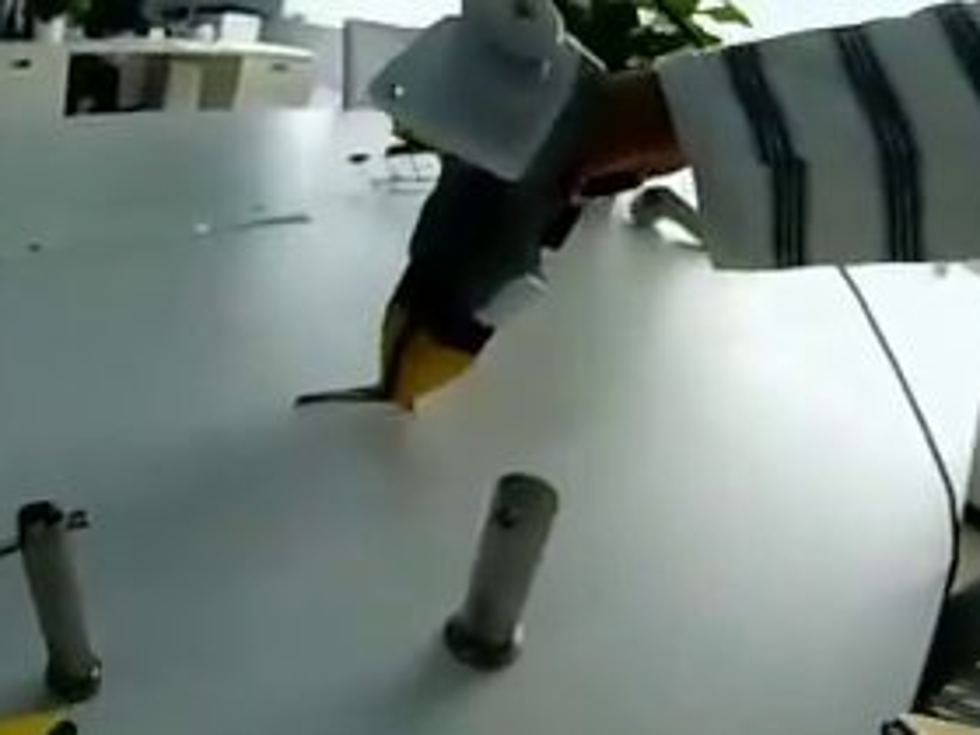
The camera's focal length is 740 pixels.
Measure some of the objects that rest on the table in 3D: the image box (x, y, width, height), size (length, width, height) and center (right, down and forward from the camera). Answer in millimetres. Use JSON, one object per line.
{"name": "metal cylinder", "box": [18, 504, 84, 196], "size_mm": [16, 8, 65], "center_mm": [-117, 66, 167]}

